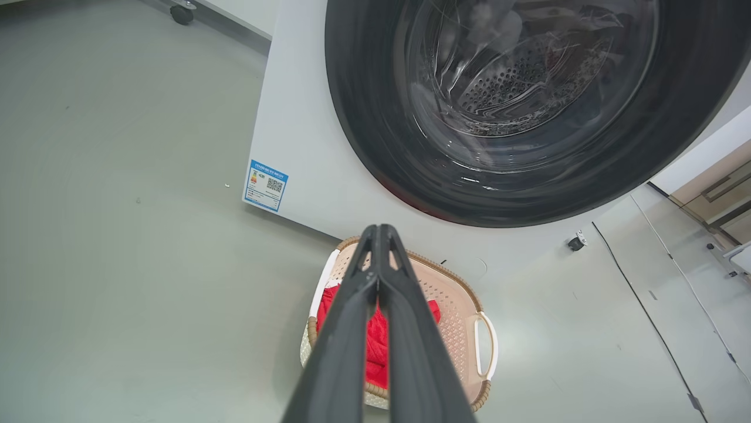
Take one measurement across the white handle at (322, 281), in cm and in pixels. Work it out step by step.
Physical size: about 10.6 cm
Edges: (310, 316), (335, 249)
Size in pixels = sqrt((335 - 310)^2 + (316 - 249)^2) = 72 px
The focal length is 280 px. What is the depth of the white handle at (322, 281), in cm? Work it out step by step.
Depth = focal length * physical size / size in pixels = 280 * 10.6 / 72 = 41.2 cm
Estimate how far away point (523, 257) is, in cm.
59.1
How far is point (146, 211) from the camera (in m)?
0.504
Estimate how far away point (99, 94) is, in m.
0.609
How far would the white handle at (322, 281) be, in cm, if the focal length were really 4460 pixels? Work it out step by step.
Depth = focal length * physical size / size in pixels = 4460 * 10.6 / 72 = 656.6 cm
